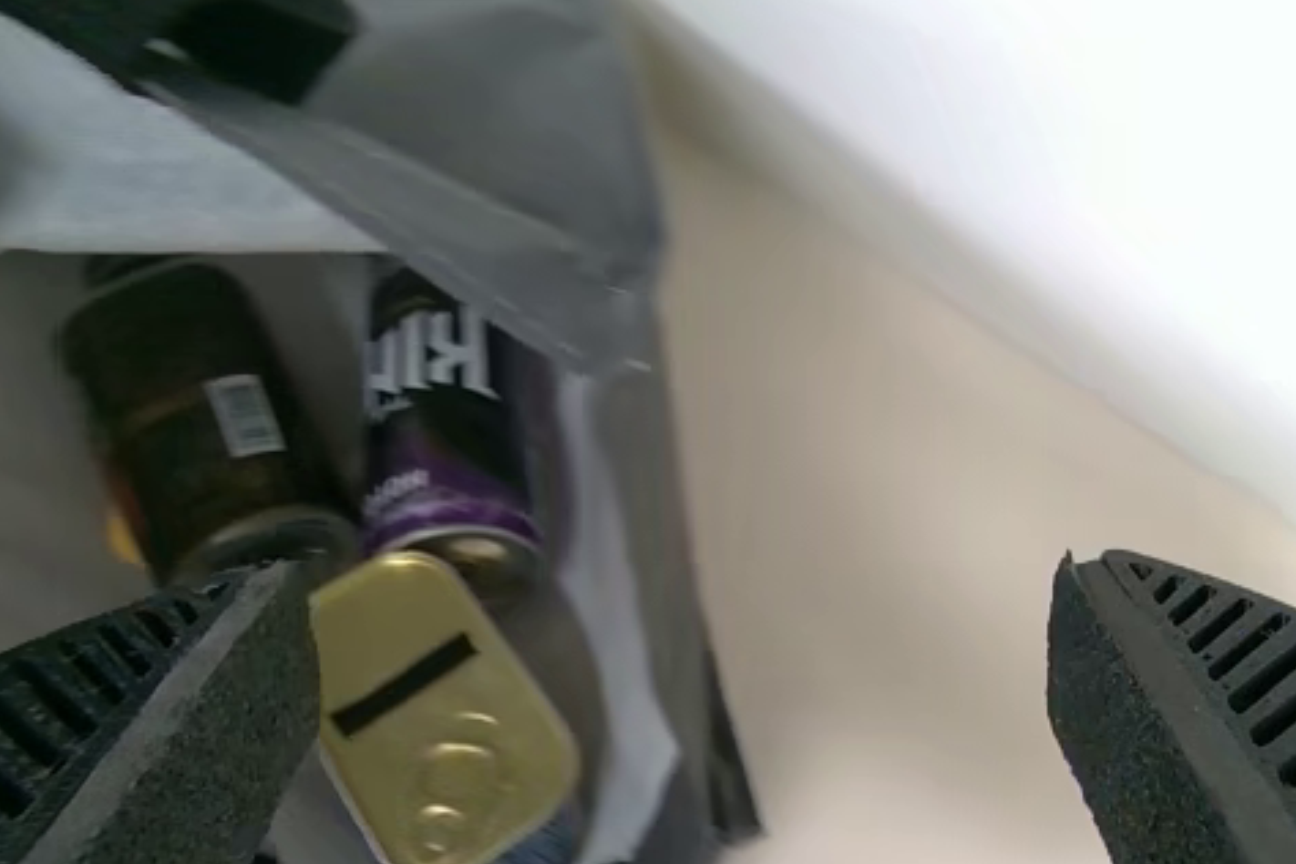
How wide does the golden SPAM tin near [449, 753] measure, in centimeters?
5.7 cm.

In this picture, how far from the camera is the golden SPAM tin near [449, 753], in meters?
0.287 m.

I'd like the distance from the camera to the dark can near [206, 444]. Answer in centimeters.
32.1 cm.

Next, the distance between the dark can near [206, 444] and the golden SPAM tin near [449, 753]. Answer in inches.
4.9 in.

